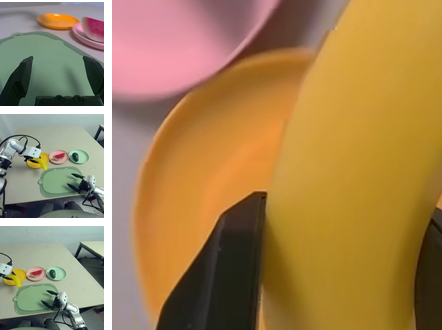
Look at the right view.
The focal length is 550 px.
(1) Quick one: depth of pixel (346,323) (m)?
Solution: Maybe 0.112m.
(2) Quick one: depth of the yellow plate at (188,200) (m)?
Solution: Maybe 0.285m.
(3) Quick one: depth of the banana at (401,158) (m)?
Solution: Maybe 0.099m.
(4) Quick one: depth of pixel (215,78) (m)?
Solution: Maybe 0.257m.
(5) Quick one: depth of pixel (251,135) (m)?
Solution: Maybe 0.267m.
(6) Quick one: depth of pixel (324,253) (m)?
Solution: Maybe 0.108m.
